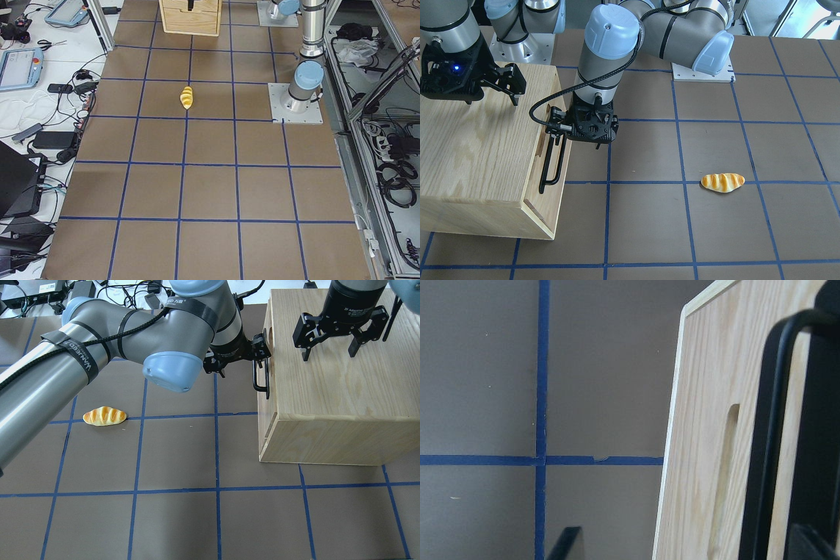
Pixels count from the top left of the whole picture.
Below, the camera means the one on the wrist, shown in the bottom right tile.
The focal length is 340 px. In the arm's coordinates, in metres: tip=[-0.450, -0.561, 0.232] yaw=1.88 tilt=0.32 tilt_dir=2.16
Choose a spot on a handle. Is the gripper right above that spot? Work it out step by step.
Handle: pixel (765, 462)
Going straight down, the gripper lands at: (612, 465)
Gap right in the image ≈ 0.025 m
Gap up in the image ≈ 0.037 m
Image right, in the arm's axes = (cos(yaw), sin(yaw)) = (cos(1.88), sin(1.88)) = (-0.304, 0.953)
Image up, in the arm's axes = (-sin(yaw), cos(yaw)) = (-0.953, -0.304)
Move = gap right × image right + gap up × image up = 0.025 × (-0.304, 0.953) + 0.037 × (-0.953, -0.304) = (-0.043, 0.013) m
Goal = tip + move = (-0.450, -0.561) + (-0.043, 0.013) = (-0.493, -0.548) m
Length of the move = √((-0.043)² + 0.013²) = 0.045 m
Lined up (within 0.02 m)? 0.045 ≥ 0.02, so no
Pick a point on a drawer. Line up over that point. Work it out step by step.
Drawer: pixel (793, 446)
Going straight down, the gripper lands at: (612, 465)
Gap right in the image ≈ 0.058 m
Gap up in the image ≈ 0.039 m
Image right, in the arm's axes = (cos(yaw), sin(yaw)) = (cos(1.88), sin(1.88)) = (-0.304, 0.953)
Image up, in the arm's axes = (-sin(yaw), cos(yaw)) = (-0.953, -0.304)
Move = gap right × image right + gap up × image up = 0.058 × (-0.304, 0.953) + 0.039 × (-0.953, -0.304) = (-0.055, 0.043) m
Goal = tip + move = (-0.450, -0.561) + (-0.055, 0.043) = (-0.505, -0.518) m
Length of the move = √((-0.055)² + 0.043²) = 0.070 m
Lined up already (within 0.02 m)? 0.070 ≥ 0.02, so no
